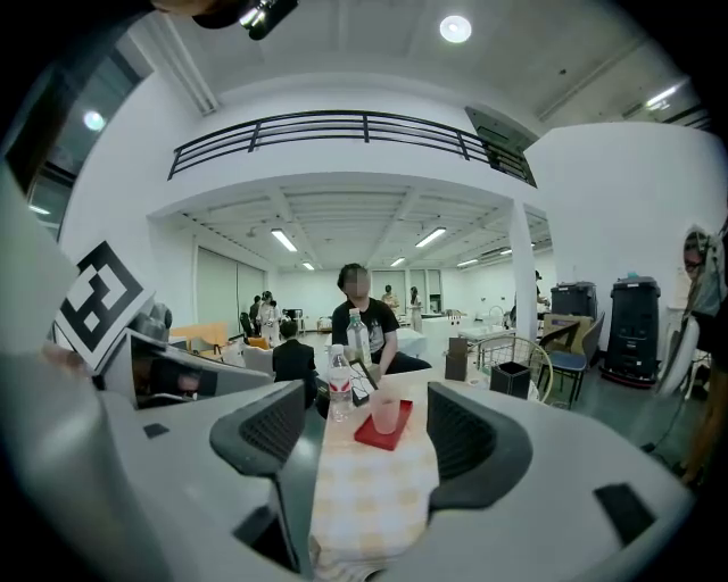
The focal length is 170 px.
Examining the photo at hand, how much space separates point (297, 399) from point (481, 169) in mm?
2987

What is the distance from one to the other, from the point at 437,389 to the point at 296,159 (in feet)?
7.288

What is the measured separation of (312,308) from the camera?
518.6cm

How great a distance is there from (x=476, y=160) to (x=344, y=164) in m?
2.110

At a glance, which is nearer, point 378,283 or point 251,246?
point 251,246

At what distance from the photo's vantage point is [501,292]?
4235 millimetres

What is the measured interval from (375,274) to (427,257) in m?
1.589

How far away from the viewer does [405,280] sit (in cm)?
508.8

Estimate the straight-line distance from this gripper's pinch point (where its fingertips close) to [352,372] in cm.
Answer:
52.2

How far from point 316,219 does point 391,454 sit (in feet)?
10.854

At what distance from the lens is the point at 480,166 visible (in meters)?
1.782

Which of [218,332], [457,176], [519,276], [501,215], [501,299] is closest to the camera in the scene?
[457,176]

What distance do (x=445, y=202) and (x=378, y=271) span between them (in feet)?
9.319

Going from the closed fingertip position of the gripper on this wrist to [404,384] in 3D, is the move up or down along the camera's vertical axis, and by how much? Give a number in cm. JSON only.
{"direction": "down", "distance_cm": 29.2}

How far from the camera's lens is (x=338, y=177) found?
5.380 feet

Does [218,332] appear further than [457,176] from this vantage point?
Yes

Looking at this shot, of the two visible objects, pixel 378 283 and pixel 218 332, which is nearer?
pixel 218 332

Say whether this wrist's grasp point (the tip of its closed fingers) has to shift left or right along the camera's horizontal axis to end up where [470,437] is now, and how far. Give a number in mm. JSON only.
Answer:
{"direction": "right", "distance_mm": 47}

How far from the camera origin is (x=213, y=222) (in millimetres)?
2365

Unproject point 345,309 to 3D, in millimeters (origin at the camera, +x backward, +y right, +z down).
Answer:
(-1155, -133, 89)

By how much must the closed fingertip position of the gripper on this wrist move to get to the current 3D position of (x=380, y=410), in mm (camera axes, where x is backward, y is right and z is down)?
(-255, 44, 217)

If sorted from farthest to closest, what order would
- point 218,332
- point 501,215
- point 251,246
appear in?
point 251,246 → point 218,332 → point 501,215

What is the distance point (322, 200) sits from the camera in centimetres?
238.1

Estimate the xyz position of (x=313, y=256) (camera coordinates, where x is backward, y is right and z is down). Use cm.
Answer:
(-457.2, -142.4, -111.9)

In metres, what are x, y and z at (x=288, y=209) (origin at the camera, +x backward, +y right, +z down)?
(-2.302, -1.153, -1.314)

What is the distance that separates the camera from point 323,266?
17.274 feet

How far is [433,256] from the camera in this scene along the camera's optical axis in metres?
4.793
